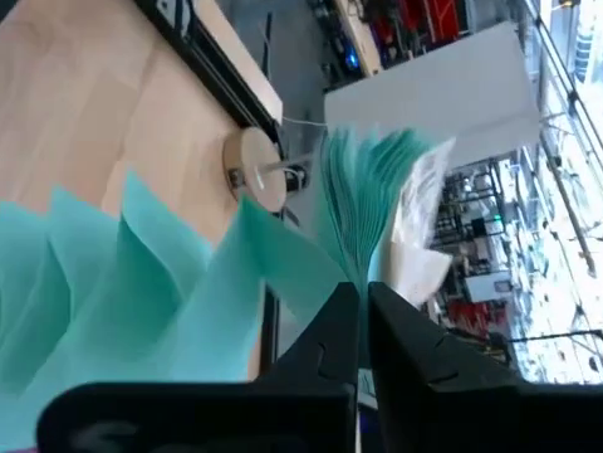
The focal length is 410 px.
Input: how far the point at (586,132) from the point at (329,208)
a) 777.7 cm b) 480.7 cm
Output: b
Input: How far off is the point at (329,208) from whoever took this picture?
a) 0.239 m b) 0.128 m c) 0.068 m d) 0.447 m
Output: b
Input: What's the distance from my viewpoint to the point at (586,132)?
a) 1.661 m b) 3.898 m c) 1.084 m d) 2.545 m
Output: b
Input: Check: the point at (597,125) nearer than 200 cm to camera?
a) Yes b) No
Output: b
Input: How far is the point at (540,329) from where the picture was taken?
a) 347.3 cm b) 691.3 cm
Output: a
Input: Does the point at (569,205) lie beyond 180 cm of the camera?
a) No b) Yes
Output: b
